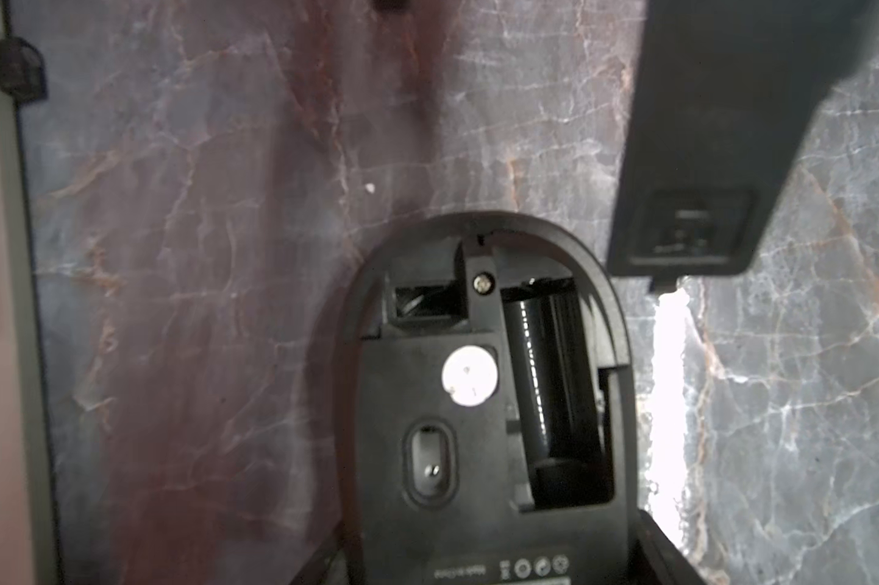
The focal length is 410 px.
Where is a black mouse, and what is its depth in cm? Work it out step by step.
Pixel: (485, 442)
Opposite edges: (336, 439), (636, 439)
Span in the image = 636 - 336 = 300 px
Real span ≈ 5.6 cm
Depth = focal length · real span / span in the image = 410 · 5.6 / 300 = 7.7 cm
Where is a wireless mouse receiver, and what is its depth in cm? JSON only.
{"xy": [16, 72], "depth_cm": 10.9}
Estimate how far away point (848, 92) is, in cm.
12.8
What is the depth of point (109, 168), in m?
0.11
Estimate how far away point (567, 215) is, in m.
0.12
